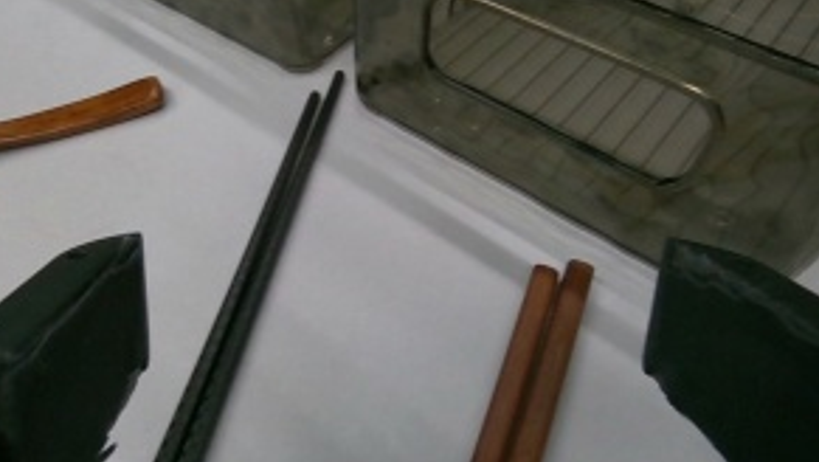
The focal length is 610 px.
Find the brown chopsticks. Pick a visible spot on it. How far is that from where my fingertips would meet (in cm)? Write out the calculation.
Where the fingertips would meet: pixel (382, 253), depth ≈ 11.2 cm
Brown chopsticks: pixel (519, 415), depth ≈ 15.4 cm
Forward = object depth - fingertip depth = 15.4 - 11.2 = 4.2 cm
Right of the fingertips ≈ 3.8 cm
Down from the fingertips ≈ 4.3 cm
Total distance = √(forward² + right² + down²) = √(4.2² + 3.8² + 4.3²) = 7.1 cm
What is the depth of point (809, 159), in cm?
13.0
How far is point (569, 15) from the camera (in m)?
0.15
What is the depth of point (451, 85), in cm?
19.1
